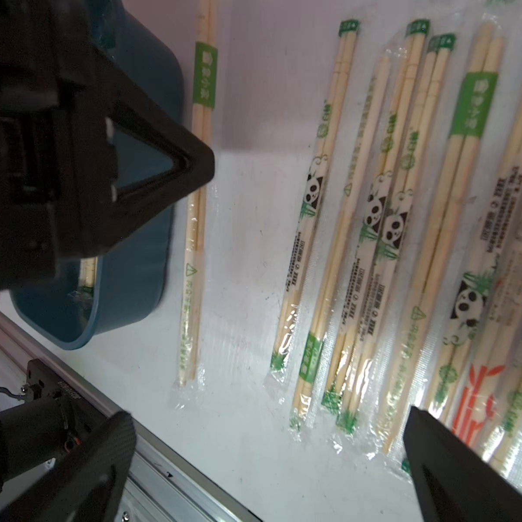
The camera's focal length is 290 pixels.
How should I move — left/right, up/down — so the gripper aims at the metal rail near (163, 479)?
Left: 10.2 centimetres, down: 19.1 centimetres.
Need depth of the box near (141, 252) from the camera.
About 22.2 centimetres.
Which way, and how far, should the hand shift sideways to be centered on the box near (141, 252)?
Left: 10.4 centimetres.
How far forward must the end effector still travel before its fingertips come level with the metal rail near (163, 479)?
About 8.9 centimetres.
